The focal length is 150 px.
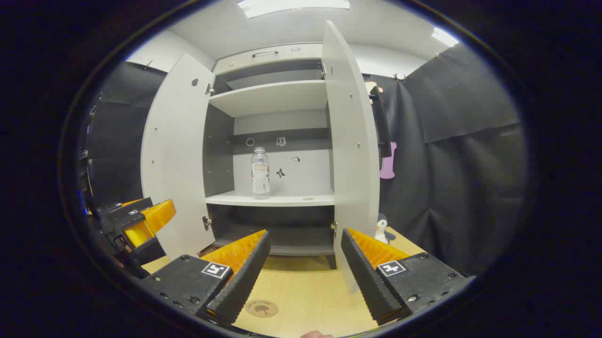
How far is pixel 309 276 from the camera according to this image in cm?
44.0

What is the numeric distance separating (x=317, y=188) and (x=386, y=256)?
2.083 feet

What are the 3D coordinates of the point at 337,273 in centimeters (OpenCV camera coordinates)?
(13.9, 44.2, 44.2)

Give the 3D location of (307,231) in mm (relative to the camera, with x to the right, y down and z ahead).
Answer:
(31, 320, 669)

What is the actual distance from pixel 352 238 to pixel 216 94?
731 mm

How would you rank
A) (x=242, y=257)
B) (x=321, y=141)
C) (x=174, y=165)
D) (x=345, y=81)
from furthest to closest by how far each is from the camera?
(x=321, y=141) → (x=174, y=165) → (x=345, y=81) → (x=242, y=257)

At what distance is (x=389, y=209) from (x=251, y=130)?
1.06 meters

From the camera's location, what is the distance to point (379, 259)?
0.08 metres

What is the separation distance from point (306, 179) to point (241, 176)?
0.34m

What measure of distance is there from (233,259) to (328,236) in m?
0.61

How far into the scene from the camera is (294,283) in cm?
39.3

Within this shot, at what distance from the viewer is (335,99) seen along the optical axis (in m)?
0.35

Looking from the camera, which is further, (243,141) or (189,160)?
(243,141)

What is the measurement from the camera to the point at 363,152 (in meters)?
0.21

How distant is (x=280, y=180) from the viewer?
729 millimetres

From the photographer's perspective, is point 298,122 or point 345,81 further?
point 298,122

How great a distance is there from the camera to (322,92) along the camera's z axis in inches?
19.63

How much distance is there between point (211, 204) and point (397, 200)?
1.11 m

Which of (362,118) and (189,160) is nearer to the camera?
(362,118)

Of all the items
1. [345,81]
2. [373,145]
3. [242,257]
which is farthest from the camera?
[345,81]

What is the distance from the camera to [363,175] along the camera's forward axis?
213 mm

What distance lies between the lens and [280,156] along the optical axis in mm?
721

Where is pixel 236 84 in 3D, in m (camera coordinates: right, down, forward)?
(-0.328, -0.508, 0.585)
